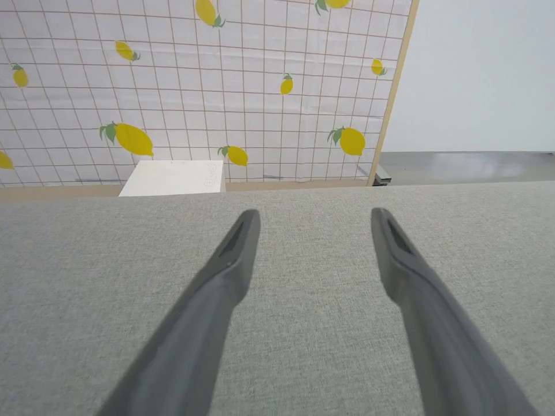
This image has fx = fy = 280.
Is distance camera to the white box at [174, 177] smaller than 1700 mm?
yep
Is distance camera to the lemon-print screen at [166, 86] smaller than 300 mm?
nope
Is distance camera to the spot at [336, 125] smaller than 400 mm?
nope
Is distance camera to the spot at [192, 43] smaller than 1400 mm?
yep
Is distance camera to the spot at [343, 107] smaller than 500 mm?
nope
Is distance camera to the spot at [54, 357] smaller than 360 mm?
yep
